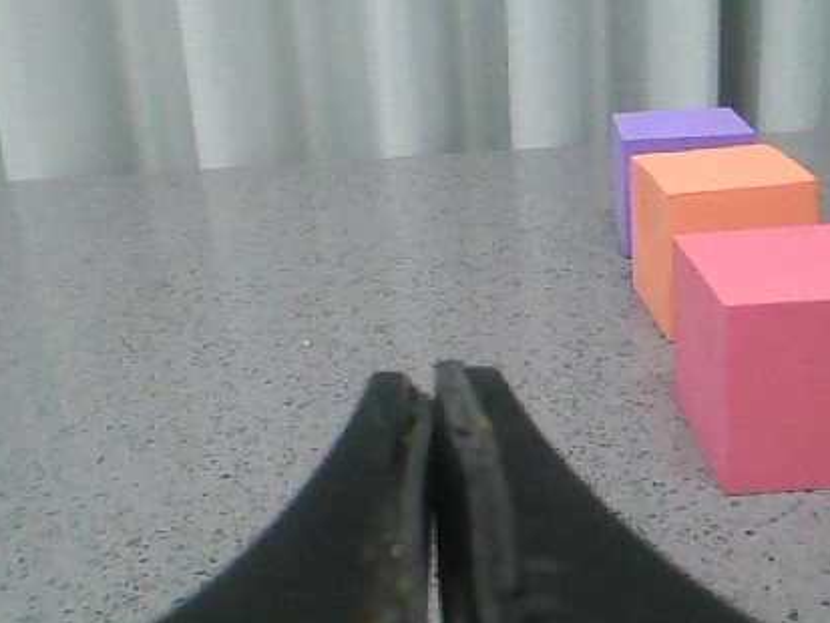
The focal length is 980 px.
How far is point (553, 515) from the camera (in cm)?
8.3
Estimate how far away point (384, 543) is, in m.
0.08
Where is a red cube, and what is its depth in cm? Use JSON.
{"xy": [810, 326], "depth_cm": 27.6}
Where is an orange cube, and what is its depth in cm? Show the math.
Location: (746, 185)
Edges: (634, 264), (774, 149)
Size in pixels = √((774 - 634)² + (264 - 149)²) = 181 px
Actual size ≈ 7.5 cm
Distance = focal length × actual size / size in pixels = 980 × 7.5 / 181 = 40.6 cm
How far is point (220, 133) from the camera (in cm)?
72.0
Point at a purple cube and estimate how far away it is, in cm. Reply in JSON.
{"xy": [640, 133], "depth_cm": 47.4}
